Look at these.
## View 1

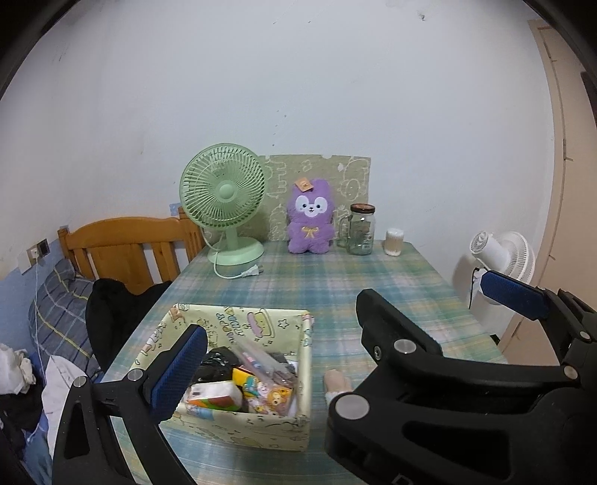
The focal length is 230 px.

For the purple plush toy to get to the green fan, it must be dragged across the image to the left.
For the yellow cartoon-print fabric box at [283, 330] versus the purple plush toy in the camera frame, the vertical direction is down.
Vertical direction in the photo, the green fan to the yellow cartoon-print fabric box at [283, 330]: down.
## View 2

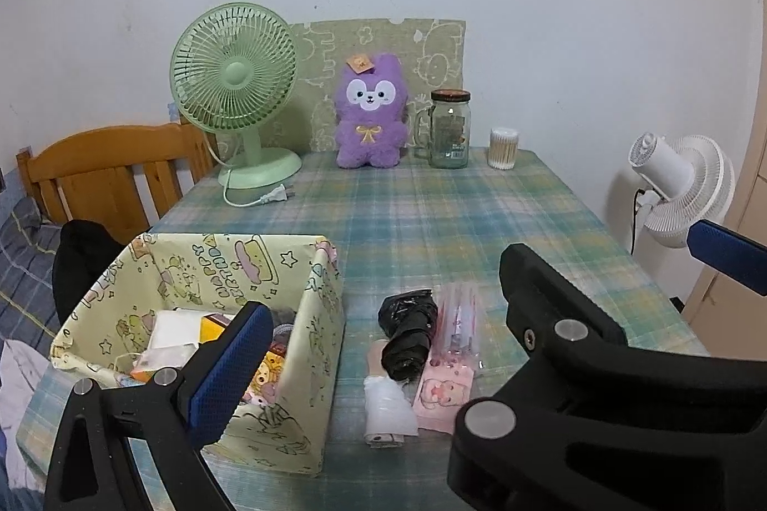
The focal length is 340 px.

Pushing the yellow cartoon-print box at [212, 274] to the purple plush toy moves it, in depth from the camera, farther
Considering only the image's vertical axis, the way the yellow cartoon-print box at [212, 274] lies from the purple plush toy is down.
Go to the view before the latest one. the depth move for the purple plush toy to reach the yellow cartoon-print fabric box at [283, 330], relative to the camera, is closer
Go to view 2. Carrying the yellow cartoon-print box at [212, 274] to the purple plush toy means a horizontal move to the right in the frame.
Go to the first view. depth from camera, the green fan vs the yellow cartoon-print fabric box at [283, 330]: farther
